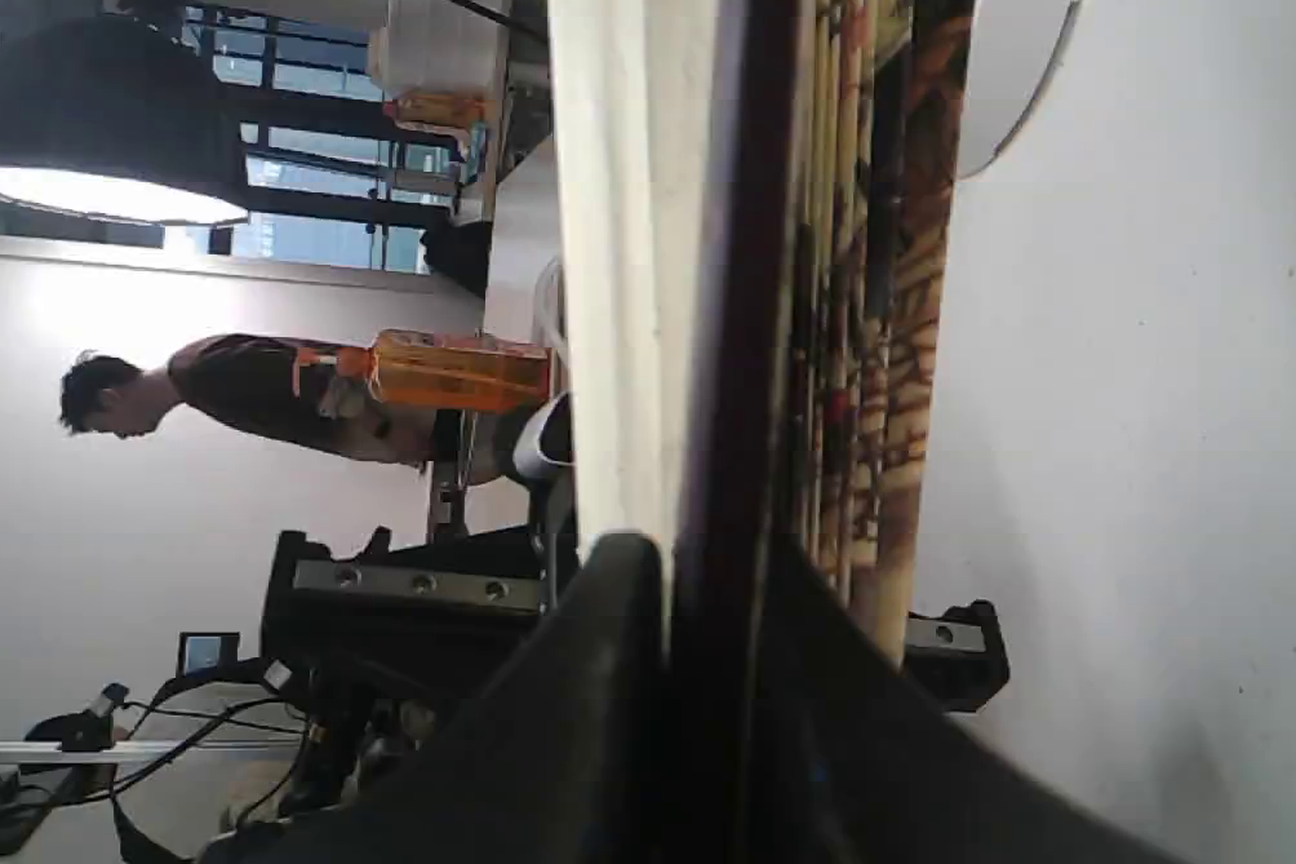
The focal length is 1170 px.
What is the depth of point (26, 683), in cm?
313.1
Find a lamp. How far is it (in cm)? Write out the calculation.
Position in the image: (98, 136)
Edges: (95, 217), (130, 18)
Span in the image = sqrt((130 - 95)**2 + (217 - 18)**2) = 202 px
True span ~ 57.4 cm
Distance from the camera = focal length * true span / span in the image = 1170 * 57.4 / 202 = 332.5 cm
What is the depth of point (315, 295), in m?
3.652
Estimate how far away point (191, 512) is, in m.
3.342
